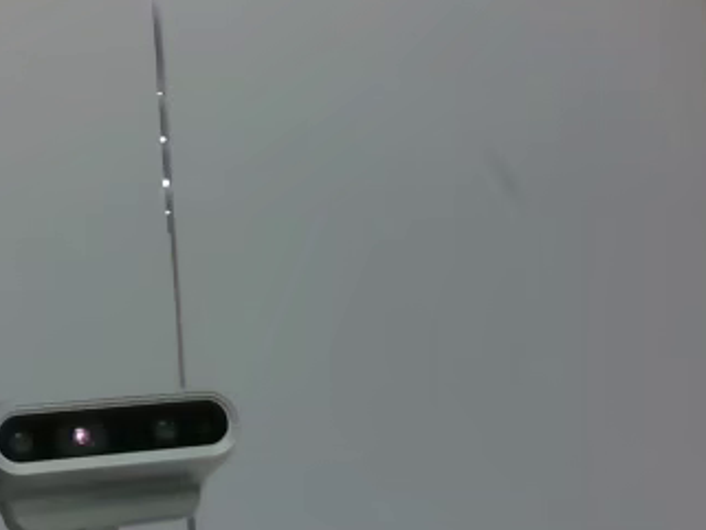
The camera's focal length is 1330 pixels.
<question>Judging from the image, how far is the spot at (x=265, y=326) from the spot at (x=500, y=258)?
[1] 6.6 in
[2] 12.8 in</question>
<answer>[1] 6.6 in</answer>
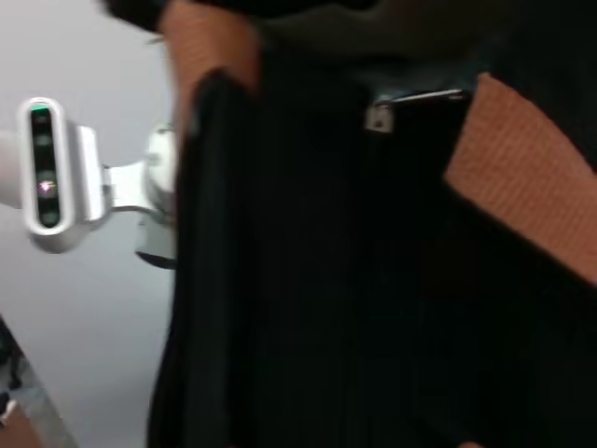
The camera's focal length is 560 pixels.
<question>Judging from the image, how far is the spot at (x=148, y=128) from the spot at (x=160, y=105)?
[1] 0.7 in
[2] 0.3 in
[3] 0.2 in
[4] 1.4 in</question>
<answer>[4] 1.4 in</answer>
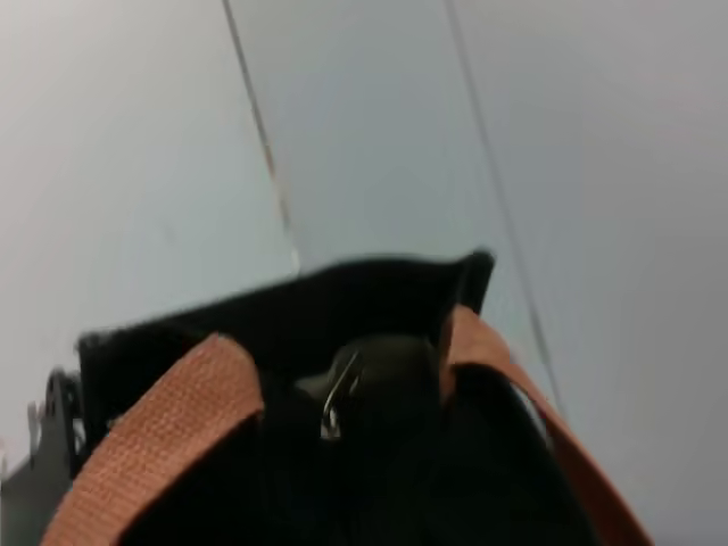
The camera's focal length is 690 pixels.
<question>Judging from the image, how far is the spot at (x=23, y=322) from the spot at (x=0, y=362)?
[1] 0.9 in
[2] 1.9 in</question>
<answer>[2] 1.9 in</answer>
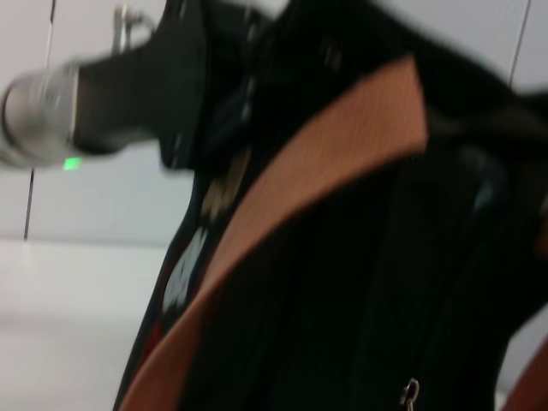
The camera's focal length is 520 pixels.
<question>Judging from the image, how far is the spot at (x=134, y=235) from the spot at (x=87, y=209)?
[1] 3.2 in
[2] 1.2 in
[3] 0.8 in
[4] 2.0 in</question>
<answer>[1] 3.2 in</answer>
